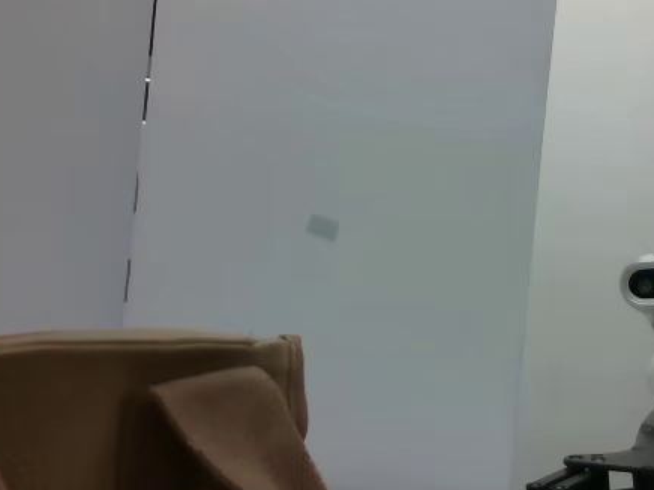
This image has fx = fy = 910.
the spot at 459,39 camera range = 892mm
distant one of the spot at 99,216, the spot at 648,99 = the spot at 648,99
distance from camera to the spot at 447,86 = 893mm
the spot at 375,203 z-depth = 904mm
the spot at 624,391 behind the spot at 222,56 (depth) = 1200mm
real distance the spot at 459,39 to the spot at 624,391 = 1471mm
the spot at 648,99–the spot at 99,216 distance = 1674mm
